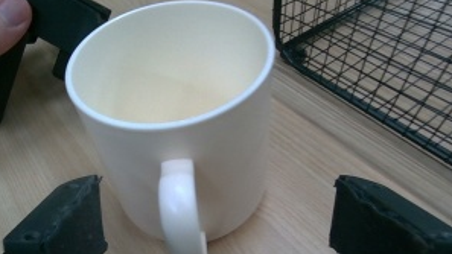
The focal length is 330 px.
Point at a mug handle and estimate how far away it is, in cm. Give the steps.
Position in the image: (184, 233)
Endpoints: (160, 220), (198, 213)
Apparent span = √((198 - 160)² + (220 - 213)²) = 39 px
Real span ≈ 1.1 cm
Distance = focal length · real span / apparent span = 330 · 1.1 / 39 = 9.3 cm
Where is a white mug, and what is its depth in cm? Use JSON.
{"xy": [169, 73], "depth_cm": 17.2}
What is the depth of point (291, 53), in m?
0.251
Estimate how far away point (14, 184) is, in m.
0.218
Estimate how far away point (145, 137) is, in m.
0.108
